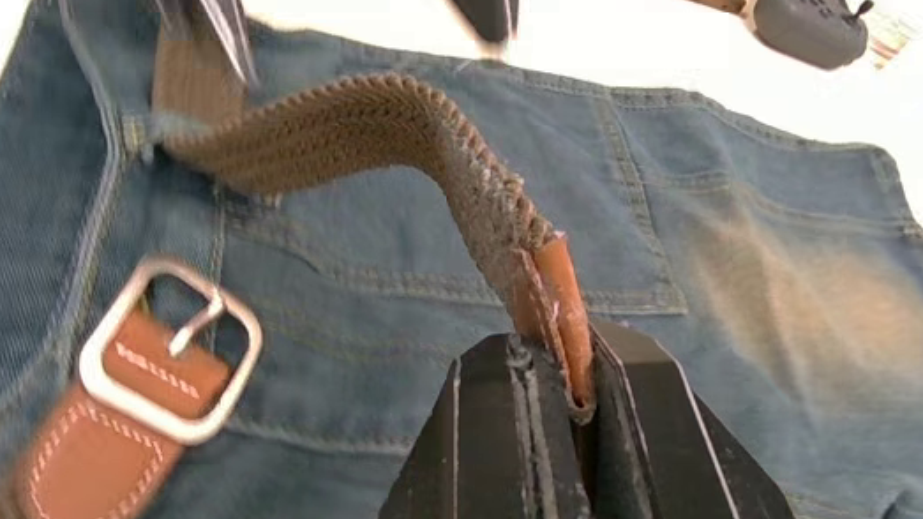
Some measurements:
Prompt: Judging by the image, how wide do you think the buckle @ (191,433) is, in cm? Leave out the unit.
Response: 4.1

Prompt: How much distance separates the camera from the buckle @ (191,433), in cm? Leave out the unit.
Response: 18.2

